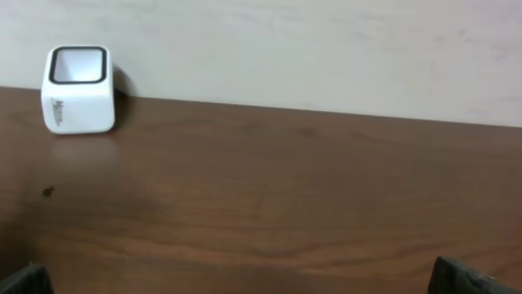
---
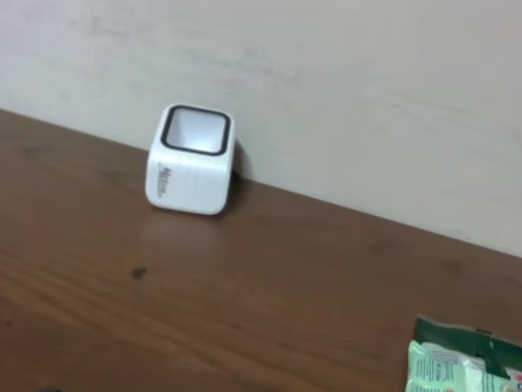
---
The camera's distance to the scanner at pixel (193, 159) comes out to 49.1 cm.
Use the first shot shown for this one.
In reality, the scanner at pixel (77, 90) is 8.6 cm wide.
